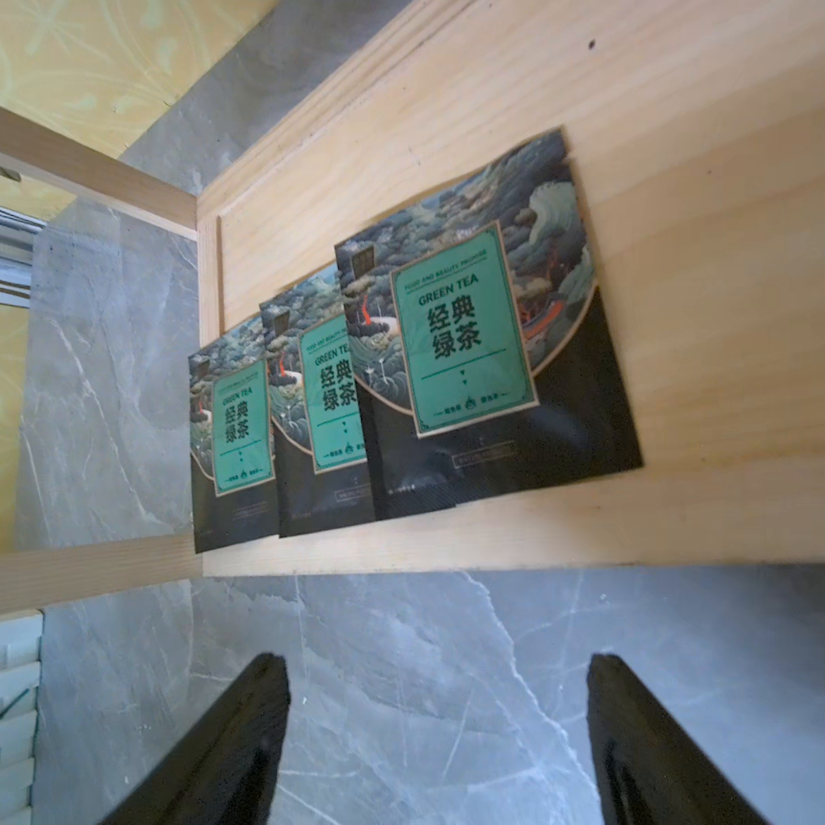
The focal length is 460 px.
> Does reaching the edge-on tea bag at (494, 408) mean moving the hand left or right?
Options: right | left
right
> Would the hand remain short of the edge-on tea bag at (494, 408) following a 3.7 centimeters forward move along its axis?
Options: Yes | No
Yes
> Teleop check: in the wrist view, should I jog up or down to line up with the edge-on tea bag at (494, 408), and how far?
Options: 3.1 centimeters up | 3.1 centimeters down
3.1 centimeters up
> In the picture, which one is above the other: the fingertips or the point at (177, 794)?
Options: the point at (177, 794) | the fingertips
the fingertips
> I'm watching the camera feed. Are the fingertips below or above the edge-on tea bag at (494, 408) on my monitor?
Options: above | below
below
